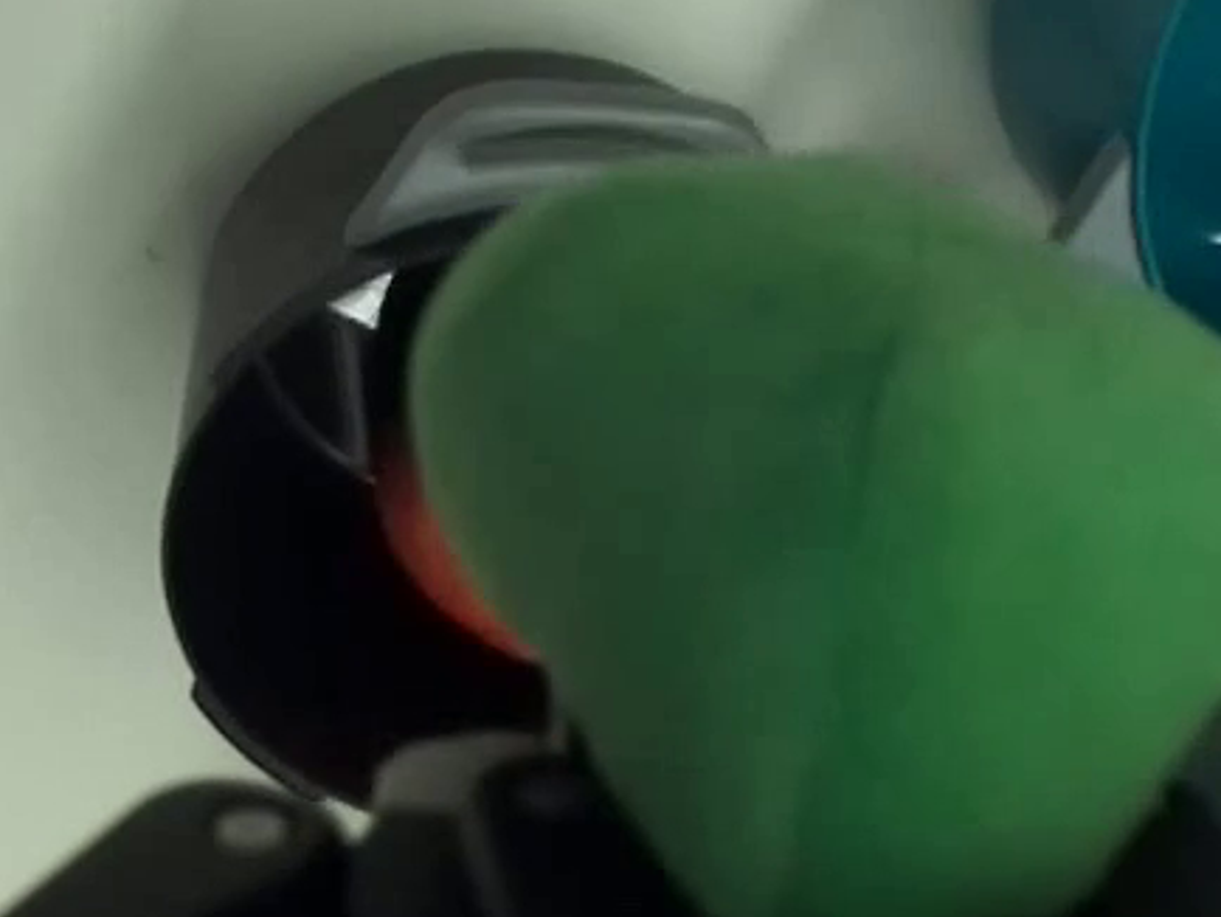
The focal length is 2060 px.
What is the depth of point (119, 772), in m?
0.433
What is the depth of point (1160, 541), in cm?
12.2
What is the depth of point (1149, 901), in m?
0.116
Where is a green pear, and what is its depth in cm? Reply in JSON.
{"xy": [865, 527], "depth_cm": 12.0}
